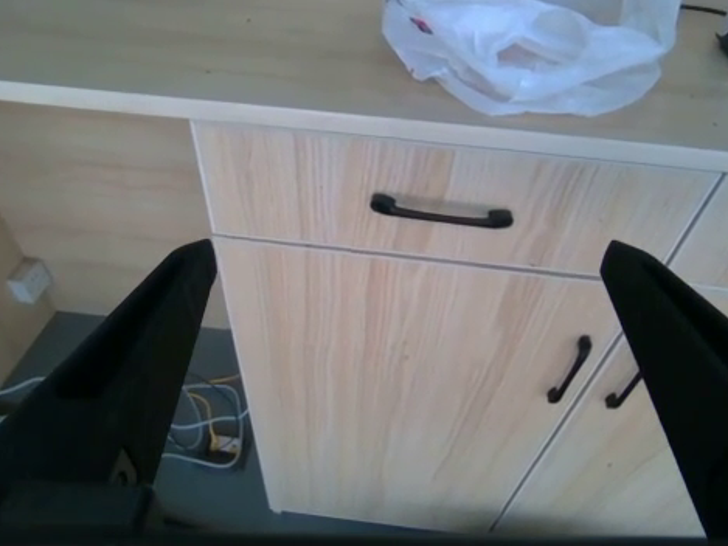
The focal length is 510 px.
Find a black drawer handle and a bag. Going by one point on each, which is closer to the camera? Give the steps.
Black drawer handle: pixel (497, 221), depth ≈ 45.1 cm
Bag: pixel (550, 50), depth ≈ 37.4 cm
Comparison: 37.4 < 45.1
Closer to the camera: bag
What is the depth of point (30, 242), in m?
1.213
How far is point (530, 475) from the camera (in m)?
0.811
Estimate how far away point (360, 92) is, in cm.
42.9
